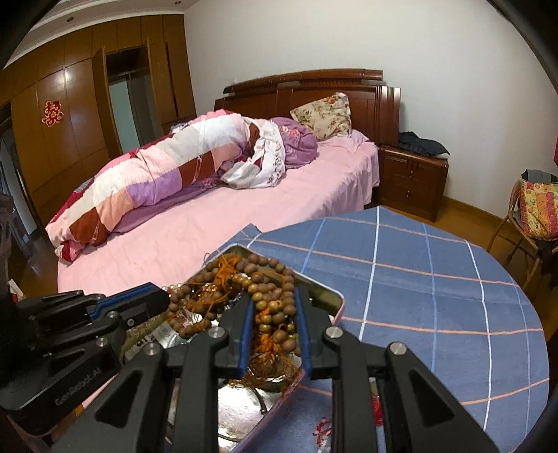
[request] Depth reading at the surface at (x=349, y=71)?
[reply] about 125.4 cm
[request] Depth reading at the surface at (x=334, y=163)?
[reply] about 105.5 cm
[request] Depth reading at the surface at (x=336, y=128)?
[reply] about 131.2 cm
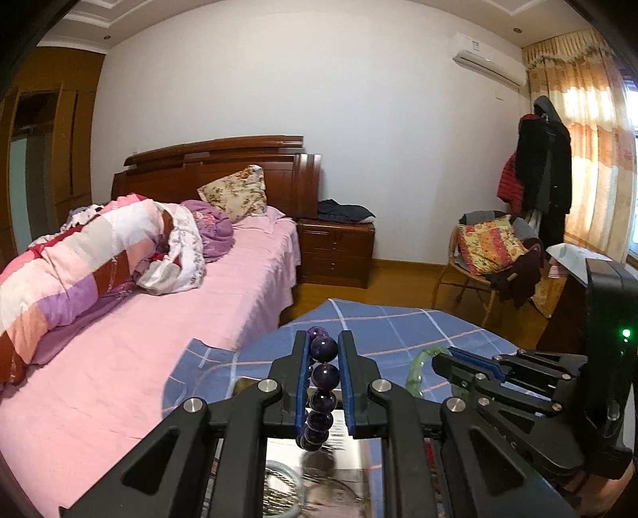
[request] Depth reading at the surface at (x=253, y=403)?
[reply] about 6.5 cm
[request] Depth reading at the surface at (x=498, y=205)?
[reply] about 187.7 cm
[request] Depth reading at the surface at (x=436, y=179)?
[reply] about 183.9 cm
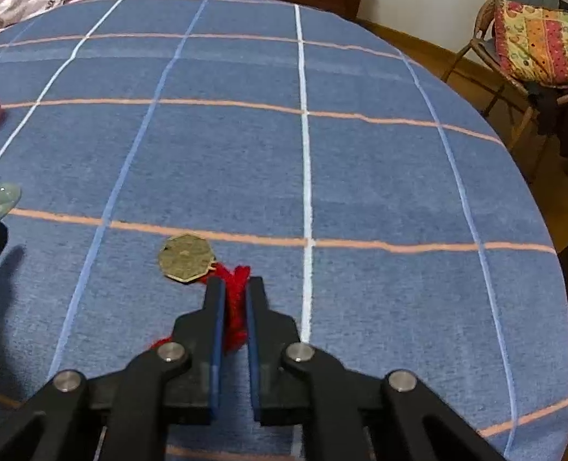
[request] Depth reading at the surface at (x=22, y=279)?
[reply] about 11.3 cm
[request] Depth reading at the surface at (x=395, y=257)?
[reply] about 14.8 cm
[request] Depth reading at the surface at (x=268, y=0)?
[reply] about 28.5 cm
